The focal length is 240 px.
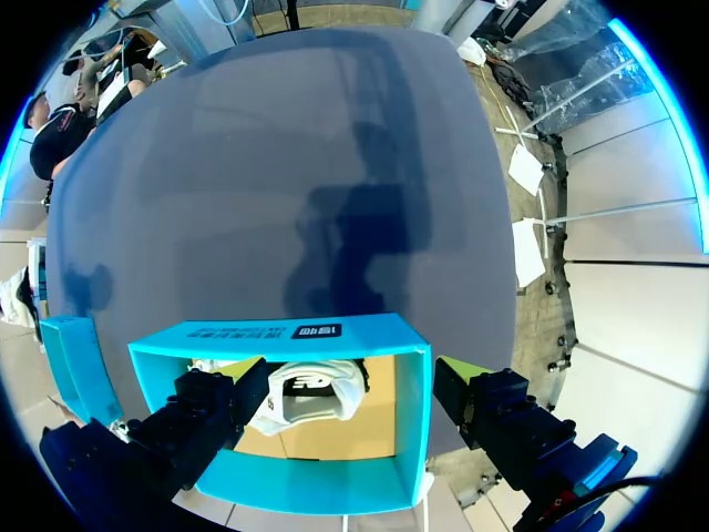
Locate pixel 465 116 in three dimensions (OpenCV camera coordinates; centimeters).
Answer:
(21.6, -29.4, 33.8)

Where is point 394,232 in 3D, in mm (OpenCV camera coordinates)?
(62, -57, 339)

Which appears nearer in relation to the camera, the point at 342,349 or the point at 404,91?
the point at 342,349

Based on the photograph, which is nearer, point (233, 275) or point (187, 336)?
point (187, 336)

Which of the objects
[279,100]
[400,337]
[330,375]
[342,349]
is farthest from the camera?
[279,100]

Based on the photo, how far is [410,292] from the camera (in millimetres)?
342

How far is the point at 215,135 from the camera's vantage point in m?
0.32

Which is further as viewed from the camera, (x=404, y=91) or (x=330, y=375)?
(x=404, y=91)

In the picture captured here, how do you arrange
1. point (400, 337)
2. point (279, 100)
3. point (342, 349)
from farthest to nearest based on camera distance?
point (279, 100), point (400, 337), point (342, 349)

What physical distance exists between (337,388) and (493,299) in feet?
0.96

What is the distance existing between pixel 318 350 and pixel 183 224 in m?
0.33

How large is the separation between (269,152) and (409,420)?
0.45 metres

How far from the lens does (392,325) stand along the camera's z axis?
0.904 feet

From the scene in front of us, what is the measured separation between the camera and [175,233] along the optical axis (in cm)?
32.5

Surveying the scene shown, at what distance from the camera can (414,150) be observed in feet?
1.10

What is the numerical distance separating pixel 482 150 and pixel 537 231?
4.034 feet

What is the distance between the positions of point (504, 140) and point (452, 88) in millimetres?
1205

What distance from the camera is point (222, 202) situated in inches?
12.87

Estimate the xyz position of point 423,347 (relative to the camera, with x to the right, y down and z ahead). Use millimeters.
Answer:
(65, 70, 200)

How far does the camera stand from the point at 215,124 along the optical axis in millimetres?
321

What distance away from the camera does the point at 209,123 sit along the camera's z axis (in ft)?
1.05

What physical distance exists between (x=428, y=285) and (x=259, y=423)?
0.31 m

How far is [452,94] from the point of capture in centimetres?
33.6
